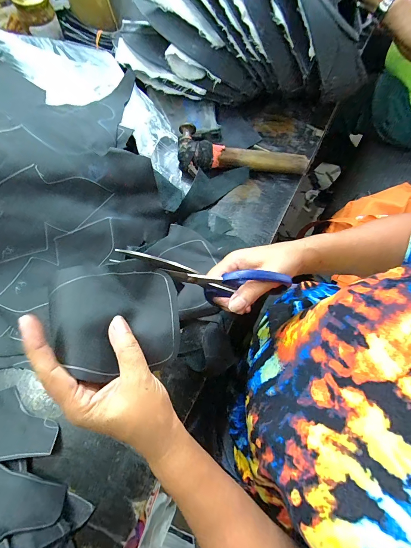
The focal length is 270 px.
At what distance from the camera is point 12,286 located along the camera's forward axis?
0.382 m

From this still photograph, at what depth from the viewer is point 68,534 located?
0.306 metres

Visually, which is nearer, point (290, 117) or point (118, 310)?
point (118, 310)

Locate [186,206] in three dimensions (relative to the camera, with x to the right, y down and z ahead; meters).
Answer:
(-0.030, -0.105, 0.431)

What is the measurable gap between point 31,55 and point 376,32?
1.978ft

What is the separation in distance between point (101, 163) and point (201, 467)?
0.359 meters

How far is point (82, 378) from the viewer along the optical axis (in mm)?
223

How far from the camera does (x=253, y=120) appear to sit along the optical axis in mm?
525

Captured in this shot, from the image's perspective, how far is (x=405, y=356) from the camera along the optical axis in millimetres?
215

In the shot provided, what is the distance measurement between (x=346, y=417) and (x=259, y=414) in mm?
141

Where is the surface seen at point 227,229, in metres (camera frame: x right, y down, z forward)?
(0.035, -0.072, 0.445)

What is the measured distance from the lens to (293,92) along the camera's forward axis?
1.640 ft

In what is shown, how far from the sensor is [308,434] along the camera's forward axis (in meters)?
0.245

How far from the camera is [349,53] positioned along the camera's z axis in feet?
1.696

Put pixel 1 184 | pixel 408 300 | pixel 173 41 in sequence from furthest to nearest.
pixel 173 41 > pixel 1 184 > pixel 408 300

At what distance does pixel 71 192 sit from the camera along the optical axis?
0.361 meters

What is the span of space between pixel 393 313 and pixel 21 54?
1.952ft

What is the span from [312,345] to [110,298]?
0.215 meters

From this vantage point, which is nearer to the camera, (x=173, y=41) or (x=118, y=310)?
(x=118, y=310)

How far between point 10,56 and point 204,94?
0.298 meters

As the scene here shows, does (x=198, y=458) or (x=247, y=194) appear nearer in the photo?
(x=198, y=458)

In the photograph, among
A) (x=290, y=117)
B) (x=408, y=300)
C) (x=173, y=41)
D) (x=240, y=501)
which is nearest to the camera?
(x=408, y=300)

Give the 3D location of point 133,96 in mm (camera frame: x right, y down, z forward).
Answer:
(-112, -275, 427)
